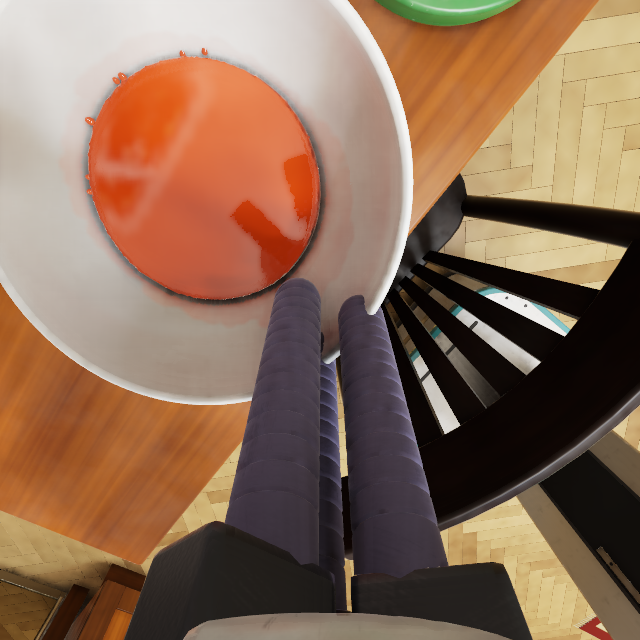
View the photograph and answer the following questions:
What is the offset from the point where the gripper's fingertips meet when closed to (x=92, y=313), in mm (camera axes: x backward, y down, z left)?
(-7, 0, 97)

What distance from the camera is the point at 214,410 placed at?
12.22 inches

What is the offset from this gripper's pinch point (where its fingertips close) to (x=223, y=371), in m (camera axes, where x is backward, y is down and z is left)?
(-0.007, 0.025, 0.042)

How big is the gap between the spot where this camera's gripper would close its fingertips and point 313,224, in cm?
4.6

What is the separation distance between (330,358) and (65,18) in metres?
0.14

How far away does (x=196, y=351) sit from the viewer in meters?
0.16

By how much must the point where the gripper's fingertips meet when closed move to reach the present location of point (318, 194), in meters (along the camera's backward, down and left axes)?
(-0.016, -0.053, 0.002)

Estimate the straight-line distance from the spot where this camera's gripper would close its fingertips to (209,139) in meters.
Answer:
0.09

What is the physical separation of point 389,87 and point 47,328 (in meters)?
0.14

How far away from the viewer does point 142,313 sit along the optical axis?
0.528 ft

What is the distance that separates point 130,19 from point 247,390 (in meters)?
0.14

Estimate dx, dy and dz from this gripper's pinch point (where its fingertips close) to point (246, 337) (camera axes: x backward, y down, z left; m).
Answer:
(-0.021, 0.011, 0.036)

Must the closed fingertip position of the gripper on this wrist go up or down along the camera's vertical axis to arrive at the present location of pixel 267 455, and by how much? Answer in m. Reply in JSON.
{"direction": "down", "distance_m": 0.029}

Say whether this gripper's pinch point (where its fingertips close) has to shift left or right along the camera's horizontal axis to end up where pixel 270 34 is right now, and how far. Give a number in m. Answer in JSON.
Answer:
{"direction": "left", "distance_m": 0.019}

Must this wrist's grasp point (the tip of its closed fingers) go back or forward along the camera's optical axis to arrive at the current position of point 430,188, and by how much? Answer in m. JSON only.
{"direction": "forward", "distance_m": 0.110}

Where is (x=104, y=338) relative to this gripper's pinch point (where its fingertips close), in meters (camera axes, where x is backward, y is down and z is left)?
(-0.003, 0.011, 0.090)

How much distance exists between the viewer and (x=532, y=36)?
220 mm

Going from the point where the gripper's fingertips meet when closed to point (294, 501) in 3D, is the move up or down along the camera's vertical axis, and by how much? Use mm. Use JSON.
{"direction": "down", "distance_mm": 34}

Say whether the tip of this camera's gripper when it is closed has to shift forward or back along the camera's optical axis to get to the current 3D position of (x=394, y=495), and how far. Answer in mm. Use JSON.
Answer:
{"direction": "back", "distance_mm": 74}

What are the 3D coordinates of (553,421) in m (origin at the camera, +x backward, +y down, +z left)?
(-0.310, 0.089, -0.206)
